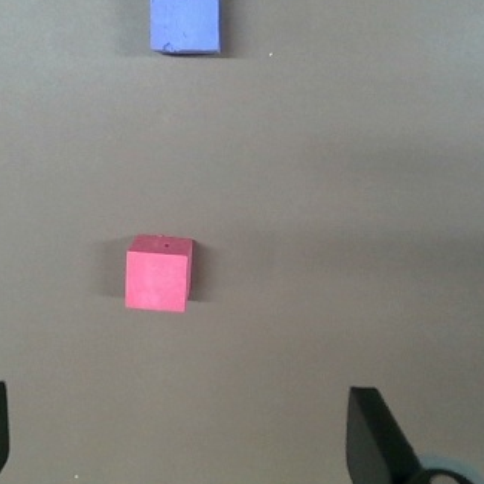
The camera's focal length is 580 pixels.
Q1. How much reach is still needed along the approach axis to get level with the purple cube? A rough figure will do. Say it as you would aloud.
A1. Thirty-seven centimetres.

Q2. Tell me the sideways distance I'd have to cover to line up with the pinkish-red block. A rough figure will do. Say it as you would aloud.
A2. Left by four centimetres.

Q3. How much should the hand move up or down, in its own frame, to line up with the purple cube? A rough figure will do. Say it as you would aloud.
A3. Up by twenty centimetres.

